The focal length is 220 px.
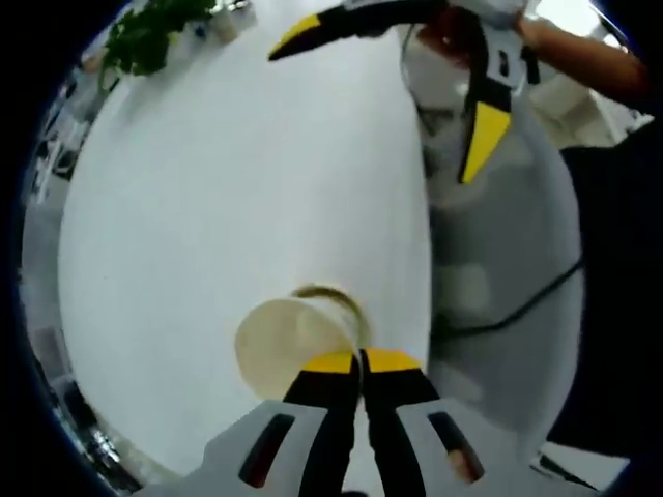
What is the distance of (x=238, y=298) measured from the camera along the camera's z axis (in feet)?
0.791

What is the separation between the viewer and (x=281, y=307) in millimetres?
98

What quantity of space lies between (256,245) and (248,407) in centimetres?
22.7

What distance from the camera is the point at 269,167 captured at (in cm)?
25.8

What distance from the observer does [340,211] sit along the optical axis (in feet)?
0.849

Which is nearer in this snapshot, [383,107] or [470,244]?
[470,244]

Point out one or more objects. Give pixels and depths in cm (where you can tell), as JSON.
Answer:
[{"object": "grey chair", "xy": [498, 259], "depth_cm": 21.7}, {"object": "potted plant", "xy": [140, 42]}, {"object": "white paper cup", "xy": [281, 347]}, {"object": "white table", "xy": [228, 186], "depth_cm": 25.2}]

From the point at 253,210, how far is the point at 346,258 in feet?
0.431

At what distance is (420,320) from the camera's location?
254 millimetres

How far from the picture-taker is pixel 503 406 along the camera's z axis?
0.166 metres

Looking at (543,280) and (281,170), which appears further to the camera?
(281,170)

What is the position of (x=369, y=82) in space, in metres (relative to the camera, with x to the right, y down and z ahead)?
(0.025, -0.284, 0.281)

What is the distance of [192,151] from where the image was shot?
25.3 centimetres

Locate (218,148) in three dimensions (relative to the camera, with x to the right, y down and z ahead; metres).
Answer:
(-0.204, -0.159, 0.256)

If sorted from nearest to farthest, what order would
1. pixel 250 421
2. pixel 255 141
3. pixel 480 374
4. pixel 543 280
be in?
pixel 250 421 < pixel 543 280 < pixel 480 374 < pixel 255 141

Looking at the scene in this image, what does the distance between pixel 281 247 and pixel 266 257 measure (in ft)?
0.070

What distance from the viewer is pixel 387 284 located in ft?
0.837

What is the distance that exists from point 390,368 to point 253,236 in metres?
0.225
